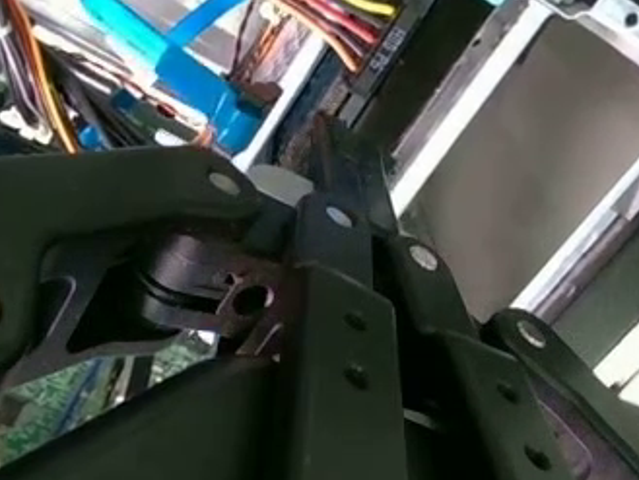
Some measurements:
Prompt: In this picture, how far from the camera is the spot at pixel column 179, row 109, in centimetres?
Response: ~28.4cm

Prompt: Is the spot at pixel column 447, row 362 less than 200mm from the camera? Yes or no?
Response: yes

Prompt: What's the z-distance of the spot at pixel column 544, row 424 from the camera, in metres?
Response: ~0.095m

